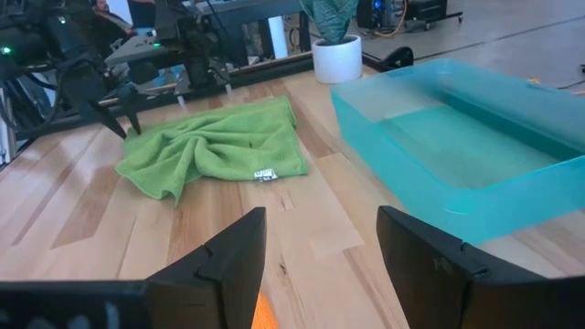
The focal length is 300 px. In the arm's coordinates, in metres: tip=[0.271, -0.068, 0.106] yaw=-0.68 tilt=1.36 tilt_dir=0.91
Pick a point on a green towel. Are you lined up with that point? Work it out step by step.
Green towel: at (226, 143)
Where the gripper would land if it went straight down: below the picture
Offset right in the picture ≈ -0.125 m
Offset up in the picture ≈ 0.315 m
Picture right, in the arm's axes = (cos(yaw), sin(yaw)) = (cos(-0.68), sin(-0.68)) = (0.778, -0.629)
Picture up, in the arm's axes = (-sin(yaw), cos(yaw)) = (0.629, 0.778)
Move = offset right × picture right + offset up × picture up = -0.125 × (0.778, -0.629) + 0.315 × (0.629, 0.778) = (0.101, 0.324) m
Goal = tip + move = (0.271, -0.068) + (0.101, 0.324) = (0.372, 0.256) m
Length of the move = √(0.101² + 0.324²) = 0.339 m
Lined up (within 0.02 m)? 0.339 ≥ 0.02, so no
